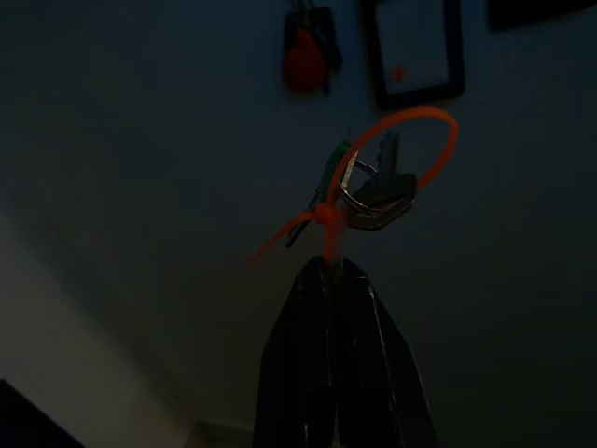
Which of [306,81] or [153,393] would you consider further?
[153,393]

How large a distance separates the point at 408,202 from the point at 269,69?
0.278 metres

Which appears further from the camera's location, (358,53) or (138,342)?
(138,342)

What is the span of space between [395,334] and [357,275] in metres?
0.019

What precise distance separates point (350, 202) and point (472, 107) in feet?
0.833

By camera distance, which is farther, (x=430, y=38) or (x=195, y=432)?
(x=195, y=432)

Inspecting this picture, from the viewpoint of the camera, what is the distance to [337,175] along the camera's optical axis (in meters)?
0.105

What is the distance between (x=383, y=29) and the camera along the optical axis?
0.284 meters

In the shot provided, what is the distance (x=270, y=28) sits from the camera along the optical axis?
0.316 m

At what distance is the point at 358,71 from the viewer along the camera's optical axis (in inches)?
12.38

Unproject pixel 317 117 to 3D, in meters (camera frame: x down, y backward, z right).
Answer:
(-0.102, -0.350, 0.019)

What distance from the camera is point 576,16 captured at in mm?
252

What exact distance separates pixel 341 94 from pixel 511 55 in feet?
0.437

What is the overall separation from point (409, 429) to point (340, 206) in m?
0.061

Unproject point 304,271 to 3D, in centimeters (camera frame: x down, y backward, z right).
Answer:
(1.2, -9.6, 0.2)

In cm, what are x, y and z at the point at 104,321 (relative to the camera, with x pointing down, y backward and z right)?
(19.8, -76.8, -39.9)

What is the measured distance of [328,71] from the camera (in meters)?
0.321

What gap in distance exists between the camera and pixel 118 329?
0.791m

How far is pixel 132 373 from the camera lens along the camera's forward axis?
2.667 ft

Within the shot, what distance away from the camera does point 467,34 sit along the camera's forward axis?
27.4 cm

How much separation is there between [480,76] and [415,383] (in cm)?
29.1
